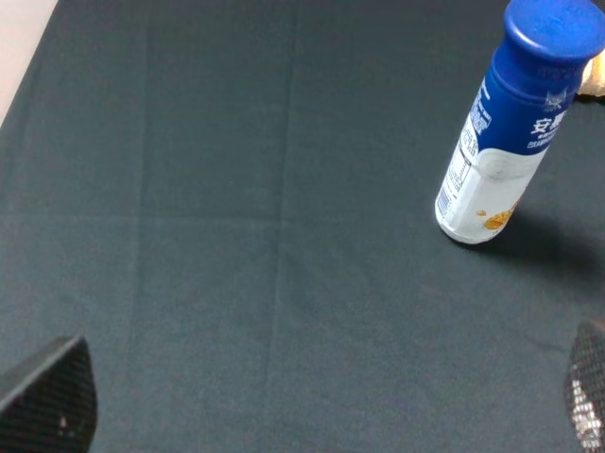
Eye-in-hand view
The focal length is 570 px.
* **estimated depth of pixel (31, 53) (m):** 0.50
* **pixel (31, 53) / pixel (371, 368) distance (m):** 0.39
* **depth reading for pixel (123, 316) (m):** 0.37
